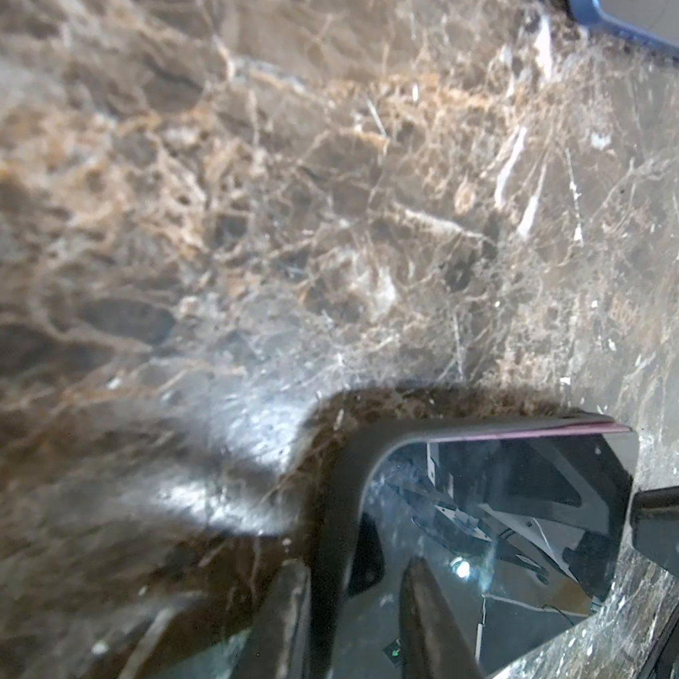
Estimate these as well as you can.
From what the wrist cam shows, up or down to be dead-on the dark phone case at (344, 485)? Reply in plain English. It's up.
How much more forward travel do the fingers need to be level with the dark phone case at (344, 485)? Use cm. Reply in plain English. 1.1 centimeters from the fingertips.
